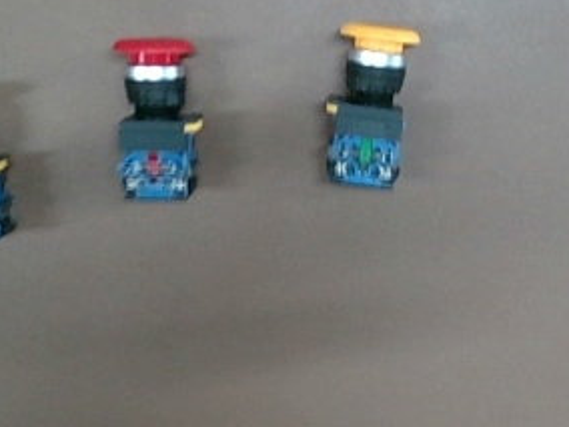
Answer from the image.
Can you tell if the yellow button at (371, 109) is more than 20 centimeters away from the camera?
yes
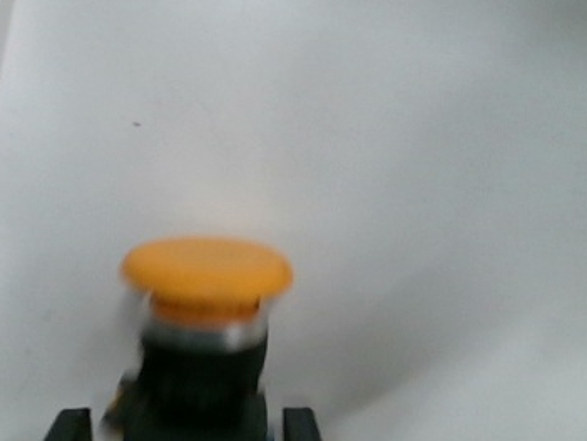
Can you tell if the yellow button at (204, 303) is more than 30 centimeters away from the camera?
no
